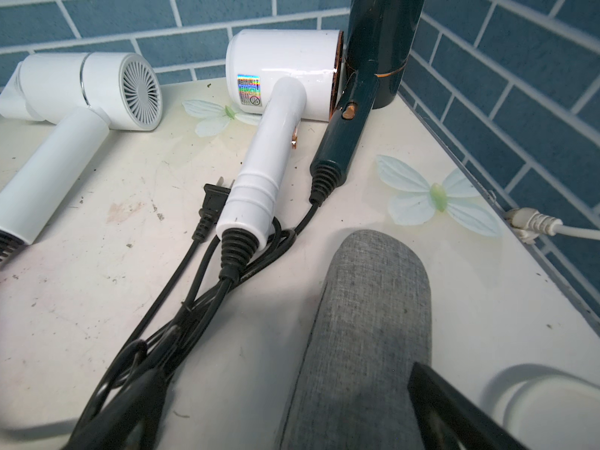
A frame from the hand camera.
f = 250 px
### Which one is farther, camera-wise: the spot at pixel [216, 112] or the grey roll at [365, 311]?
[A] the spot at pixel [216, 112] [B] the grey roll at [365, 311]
A

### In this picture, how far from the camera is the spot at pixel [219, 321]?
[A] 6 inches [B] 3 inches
A

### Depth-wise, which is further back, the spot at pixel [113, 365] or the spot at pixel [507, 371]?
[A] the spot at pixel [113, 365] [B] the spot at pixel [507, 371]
B

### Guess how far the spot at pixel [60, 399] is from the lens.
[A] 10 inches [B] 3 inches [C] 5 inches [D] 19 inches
C

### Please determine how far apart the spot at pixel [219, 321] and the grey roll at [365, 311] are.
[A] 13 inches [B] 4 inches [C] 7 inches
B

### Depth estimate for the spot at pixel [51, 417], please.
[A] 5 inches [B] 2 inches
A

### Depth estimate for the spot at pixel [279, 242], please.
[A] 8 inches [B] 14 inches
A

